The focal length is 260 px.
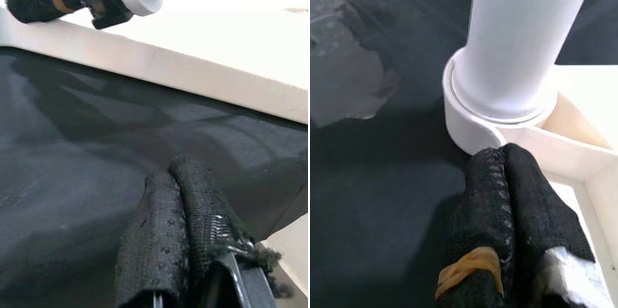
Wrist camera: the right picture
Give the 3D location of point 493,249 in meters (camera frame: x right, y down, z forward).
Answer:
(0.006, 0.020, 0.055)

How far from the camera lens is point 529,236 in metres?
0.06

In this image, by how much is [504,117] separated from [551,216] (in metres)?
0.10

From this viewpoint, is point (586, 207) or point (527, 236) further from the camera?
point (586, 207)

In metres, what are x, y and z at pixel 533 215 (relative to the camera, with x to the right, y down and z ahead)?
(0.016, 0.014, 0.060)

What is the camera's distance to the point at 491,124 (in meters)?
0.15

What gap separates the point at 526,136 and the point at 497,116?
0.079 ft

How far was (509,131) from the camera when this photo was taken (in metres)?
0.15

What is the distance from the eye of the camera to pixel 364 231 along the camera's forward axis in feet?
0.48

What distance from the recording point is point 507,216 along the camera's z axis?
0.06 meters

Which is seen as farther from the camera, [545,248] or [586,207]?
[586,207]

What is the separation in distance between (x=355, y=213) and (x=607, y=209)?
0.17m

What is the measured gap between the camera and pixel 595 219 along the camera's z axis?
18.5cm

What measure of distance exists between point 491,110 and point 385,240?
94 mm

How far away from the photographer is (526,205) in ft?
0.20

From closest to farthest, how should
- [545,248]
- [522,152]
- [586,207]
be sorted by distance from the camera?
[545,248]
[522,152]
[586,207]

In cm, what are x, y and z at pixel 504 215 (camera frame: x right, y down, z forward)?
(1.0, 1.4, 6.0)

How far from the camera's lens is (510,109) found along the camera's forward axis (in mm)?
147

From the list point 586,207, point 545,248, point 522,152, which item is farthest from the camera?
point 586,207

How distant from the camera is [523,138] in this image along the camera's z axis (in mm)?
160

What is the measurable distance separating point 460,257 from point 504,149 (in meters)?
0.04

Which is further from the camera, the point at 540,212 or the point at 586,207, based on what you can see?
the point at 586,207
